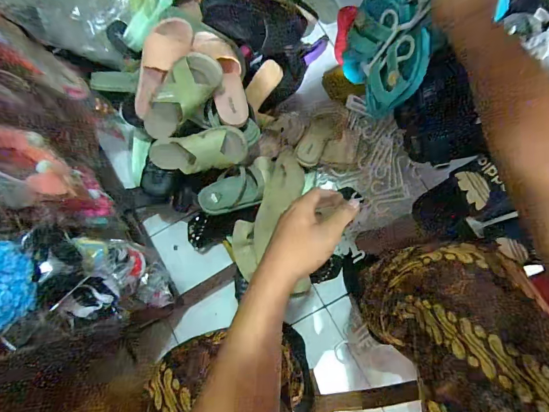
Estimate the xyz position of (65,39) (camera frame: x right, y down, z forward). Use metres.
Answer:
(-0.477, -0.380, 0.744)

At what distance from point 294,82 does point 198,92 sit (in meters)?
0.293

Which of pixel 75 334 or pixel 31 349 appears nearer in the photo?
pixel 31 349

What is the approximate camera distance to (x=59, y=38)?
2.410 feet

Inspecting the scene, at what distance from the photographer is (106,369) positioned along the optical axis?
49.7cm

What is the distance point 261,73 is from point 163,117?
24.9 centimetres

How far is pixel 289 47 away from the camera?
2.693 feet

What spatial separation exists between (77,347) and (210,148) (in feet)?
1.395

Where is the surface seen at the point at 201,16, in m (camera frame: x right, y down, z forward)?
(-0.161, -0.414, 0.715)

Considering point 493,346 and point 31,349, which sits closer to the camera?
point 493,346

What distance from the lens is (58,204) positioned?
23.03 inches

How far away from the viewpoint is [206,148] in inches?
27.34

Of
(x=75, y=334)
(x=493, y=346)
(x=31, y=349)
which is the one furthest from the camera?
(x=75, y=334)

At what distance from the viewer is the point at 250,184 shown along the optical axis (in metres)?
0.750

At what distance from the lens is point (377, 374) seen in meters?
0.839

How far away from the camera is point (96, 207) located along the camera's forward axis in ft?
2.231

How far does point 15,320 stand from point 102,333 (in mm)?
137

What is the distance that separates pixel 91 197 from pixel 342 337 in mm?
694

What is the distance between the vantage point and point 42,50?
0.690m

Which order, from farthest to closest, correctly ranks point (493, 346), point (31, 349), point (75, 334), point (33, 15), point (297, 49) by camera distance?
point (297, 49)
point (33, 15)
point (75, 334)
point (31, 349)
point (493, 346)

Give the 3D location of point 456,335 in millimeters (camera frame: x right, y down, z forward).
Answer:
(185, 132, 333)

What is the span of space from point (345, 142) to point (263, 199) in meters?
0.286

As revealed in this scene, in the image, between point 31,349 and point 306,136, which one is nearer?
point 31,349
